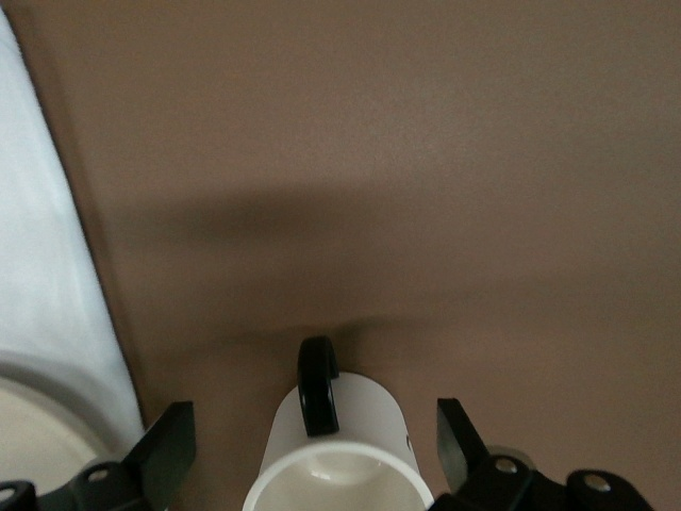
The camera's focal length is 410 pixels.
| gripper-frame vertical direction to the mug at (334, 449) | down |
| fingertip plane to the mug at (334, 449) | 24 millimetres |
